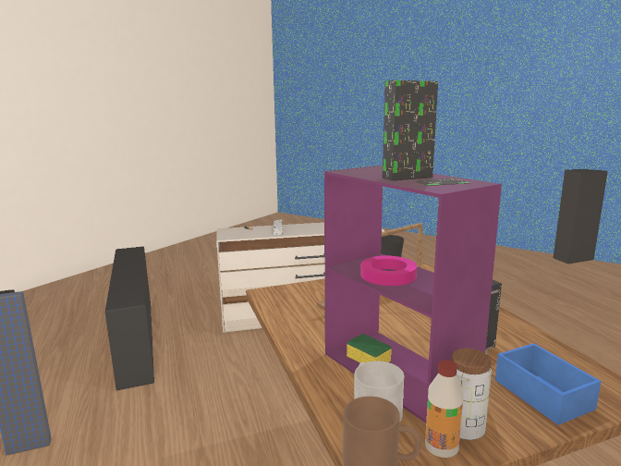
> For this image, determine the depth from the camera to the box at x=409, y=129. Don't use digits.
Eight hundred forty-three millimetres.
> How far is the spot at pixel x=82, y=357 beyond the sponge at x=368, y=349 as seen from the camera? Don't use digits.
One thousand three hundred eighteen millimetres.
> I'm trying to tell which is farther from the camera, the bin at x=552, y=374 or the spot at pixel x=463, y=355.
The bin at x=552, y=374.
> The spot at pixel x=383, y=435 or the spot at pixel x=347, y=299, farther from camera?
The spot at pixel x=347, y=299.
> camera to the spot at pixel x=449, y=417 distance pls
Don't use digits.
Seven hundred forty-one millimetres.
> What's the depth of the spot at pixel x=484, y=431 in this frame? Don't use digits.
Eight hundred three millimetres.
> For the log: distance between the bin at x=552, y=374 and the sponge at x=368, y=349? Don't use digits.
Three hundred eighty-five millimetres.
